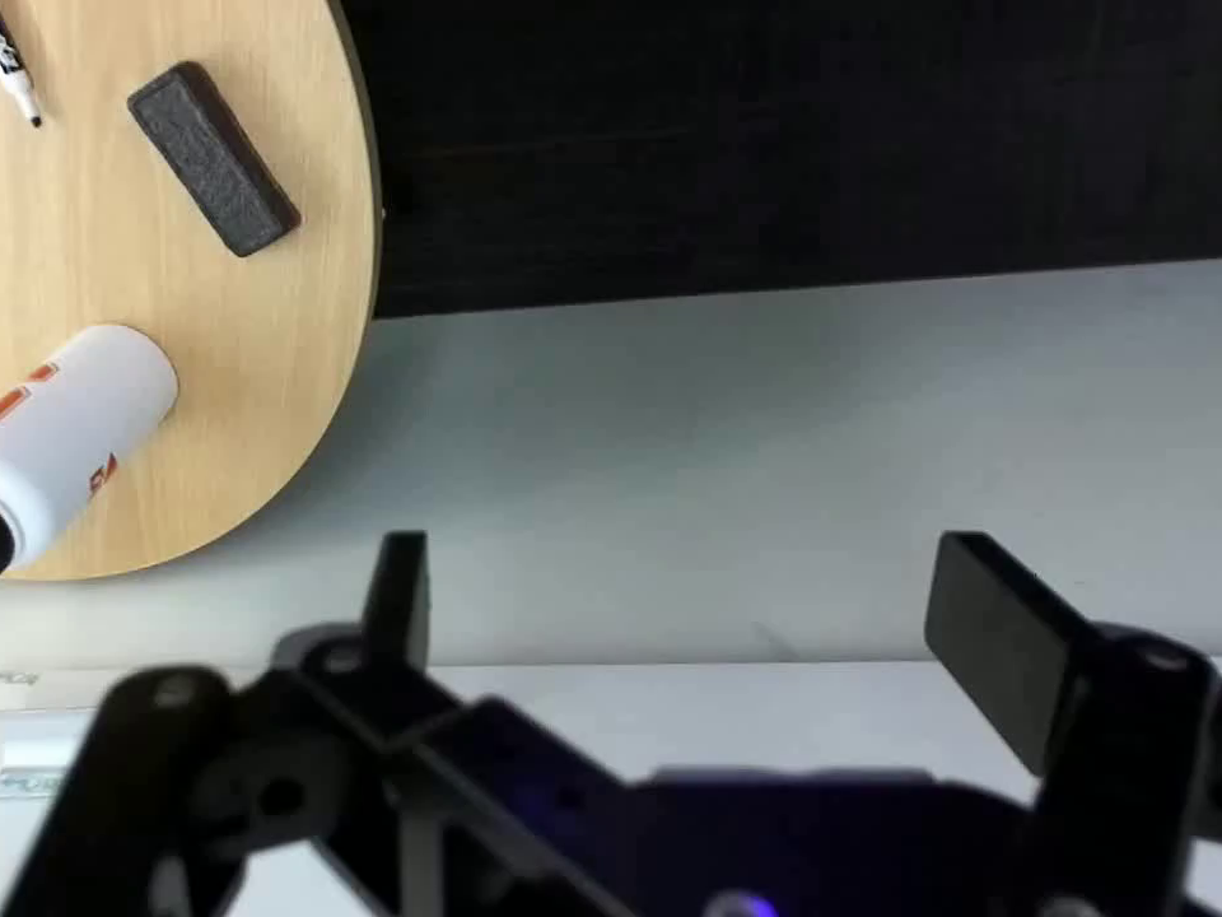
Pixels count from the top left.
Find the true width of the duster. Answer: 5.5 centimetres
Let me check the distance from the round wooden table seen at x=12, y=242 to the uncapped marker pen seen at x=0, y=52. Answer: 13.6 centimetres
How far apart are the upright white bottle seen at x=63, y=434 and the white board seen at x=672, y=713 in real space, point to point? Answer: 45.9 centimetres
